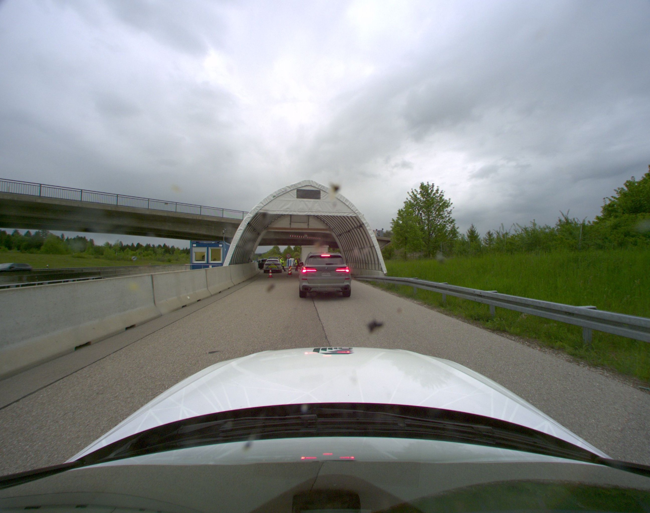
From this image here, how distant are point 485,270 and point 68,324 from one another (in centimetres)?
1261

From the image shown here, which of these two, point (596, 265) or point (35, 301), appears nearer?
point (35, 301)

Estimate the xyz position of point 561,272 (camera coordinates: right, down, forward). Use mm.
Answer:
(6731, 504, 7064)

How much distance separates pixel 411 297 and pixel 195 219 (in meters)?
27.7

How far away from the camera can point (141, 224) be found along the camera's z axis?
2690 centimetres

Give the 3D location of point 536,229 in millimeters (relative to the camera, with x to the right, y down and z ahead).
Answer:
(13218, -1597, 15565)

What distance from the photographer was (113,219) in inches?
1005

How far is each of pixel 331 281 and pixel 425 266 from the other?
7.42 meters

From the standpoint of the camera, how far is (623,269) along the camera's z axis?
19.9 feet

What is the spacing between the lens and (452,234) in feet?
102

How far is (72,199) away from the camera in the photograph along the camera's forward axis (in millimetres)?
22415

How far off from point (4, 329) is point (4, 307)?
0.29m

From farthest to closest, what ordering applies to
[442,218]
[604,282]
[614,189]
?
[442,218] > [614,189] > [604,282]

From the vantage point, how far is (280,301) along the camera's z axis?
8.49 meters

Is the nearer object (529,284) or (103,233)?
(529,284)

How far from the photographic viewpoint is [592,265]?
262 inches

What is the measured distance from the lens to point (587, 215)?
14.5 meters

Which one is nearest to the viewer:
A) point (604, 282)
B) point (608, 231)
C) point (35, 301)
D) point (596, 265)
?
point (35, 301)

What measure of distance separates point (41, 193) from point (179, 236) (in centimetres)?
1366

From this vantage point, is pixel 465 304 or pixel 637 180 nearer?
pixel 465 304

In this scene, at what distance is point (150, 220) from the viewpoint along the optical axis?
2740 cm

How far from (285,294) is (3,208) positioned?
2942 centimetres

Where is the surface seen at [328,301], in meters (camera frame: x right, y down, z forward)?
(-0.03, 1.58, 8.46)
